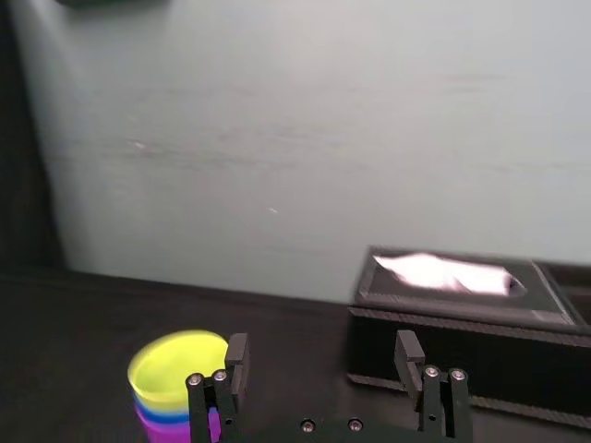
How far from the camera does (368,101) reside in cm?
64.0

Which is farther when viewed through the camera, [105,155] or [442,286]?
[105,155]

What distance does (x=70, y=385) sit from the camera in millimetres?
365

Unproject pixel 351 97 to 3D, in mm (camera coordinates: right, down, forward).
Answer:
(93, -232, 647)

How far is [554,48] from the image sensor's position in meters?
0.54

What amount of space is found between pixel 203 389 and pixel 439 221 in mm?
605

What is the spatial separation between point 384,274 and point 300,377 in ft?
0.44

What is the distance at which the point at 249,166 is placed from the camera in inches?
29.56

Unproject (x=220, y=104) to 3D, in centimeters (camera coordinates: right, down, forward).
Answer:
(-15.8, -24.6, 72.8)

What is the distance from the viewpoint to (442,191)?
0.65 m

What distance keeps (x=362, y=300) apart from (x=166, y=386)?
0.551 feet

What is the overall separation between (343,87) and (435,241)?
0.33 m

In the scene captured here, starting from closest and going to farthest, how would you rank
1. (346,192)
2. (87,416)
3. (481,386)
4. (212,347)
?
(212,347) < (481,386) < (87,416) < (346,192)

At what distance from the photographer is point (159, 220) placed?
0.87 m

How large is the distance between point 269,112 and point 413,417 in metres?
0.57

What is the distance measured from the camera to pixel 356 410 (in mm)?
321

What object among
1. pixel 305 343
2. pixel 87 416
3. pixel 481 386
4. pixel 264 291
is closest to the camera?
pixel 481 386

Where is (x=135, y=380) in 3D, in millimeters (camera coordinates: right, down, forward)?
(-102, 96, 225)

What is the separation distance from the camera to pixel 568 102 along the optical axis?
55.4 centimetres

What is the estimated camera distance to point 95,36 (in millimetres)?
761

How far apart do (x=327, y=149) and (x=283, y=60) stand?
179 mm

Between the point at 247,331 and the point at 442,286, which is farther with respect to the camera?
the point at 247,331

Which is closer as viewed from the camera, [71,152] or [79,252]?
[71,152]
